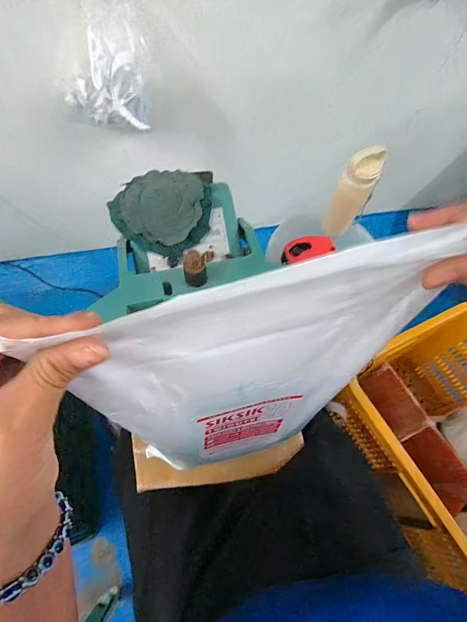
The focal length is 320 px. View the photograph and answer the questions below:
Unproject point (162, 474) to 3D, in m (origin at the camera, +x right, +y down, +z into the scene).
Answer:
(-0.114, 0.261, 0.479)

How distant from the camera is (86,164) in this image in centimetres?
111.4

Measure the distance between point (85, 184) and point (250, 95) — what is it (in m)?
0.632

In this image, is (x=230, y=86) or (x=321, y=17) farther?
(x=230, y=86)

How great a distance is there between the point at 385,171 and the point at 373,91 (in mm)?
268

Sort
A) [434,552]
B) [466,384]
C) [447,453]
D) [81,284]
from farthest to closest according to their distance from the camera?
[81,284]
[466,384]
[447,453]
[434,552]

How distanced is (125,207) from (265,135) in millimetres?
852

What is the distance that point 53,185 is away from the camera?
1149 millimetres

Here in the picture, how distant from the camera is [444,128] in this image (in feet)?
3.692

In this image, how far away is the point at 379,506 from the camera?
460 millimetres

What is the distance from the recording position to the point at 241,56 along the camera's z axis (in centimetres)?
100.8

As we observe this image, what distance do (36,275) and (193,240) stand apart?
101.2 centimetres

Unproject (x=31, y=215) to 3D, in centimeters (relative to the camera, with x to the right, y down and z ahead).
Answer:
(-75.1, -34.3, 118.2)

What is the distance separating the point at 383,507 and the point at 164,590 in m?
0.332

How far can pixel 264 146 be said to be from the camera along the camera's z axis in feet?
3.986

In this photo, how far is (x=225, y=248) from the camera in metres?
0.534

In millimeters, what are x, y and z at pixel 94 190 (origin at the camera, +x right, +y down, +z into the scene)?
(-521, -436, 1213)

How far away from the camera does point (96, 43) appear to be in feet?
2.380

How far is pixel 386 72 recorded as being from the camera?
3.428 feet

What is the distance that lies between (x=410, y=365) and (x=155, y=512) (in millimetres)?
778

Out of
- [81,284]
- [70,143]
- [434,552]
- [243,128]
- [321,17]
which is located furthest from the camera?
[81,284]

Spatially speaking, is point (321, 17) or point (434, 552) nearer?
point (434, 552)

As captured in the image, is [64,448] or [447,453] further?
[64,448]
